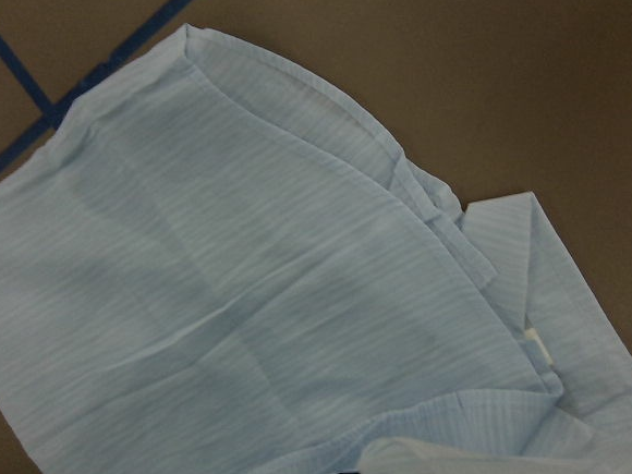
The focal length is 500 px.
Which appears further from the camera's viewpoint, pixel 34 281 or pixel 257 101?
pixel 34 281

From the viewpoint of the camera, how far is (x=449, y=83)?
0.303 m

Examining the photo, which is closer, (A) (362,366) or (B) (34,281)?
(A) (362,366)

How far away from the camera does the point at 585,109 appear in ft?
0.967

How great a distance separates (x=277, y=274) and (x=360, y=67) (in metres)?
0.141

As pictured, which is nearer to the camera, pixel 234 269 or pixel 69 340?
pixel 234 269

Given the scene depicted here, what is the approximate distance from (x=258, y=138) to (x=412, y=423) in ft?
0.687

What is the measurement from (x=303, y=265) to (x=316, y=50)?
13.5 centimetres

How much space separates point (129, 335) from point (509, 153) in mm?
279

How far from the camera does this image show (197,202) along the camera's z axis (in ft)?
1.097

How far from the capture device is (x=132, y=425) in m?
0.361

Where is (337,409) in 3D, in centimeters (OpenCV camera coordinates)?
(1.4, 11.4, 33.6)

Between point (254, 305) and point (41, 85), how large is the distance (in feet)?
0.674

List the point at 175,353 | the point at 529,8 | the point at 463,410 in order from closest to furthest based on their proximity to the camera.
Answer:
1. the point at 529,8
2. the point at 463,410
3. the point at 175,353

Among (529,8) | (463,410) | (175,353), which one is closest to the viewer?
(529,8)

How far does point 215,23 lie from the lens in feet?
1.038

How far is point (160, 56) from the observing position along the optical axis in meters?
0.321

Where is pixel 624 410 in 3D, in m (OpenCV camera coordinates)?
(0.191, 0.107, 0.311)

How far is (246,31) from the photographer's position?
314 mm

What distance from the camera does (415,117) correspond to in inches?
12.13

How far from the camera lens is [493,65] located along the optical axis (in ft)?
0.979

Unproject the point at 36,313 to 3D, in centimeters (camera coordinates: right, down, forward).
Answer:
(-20.0, 5.5, 36.2)

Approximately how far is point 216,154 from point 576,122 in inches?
8.74
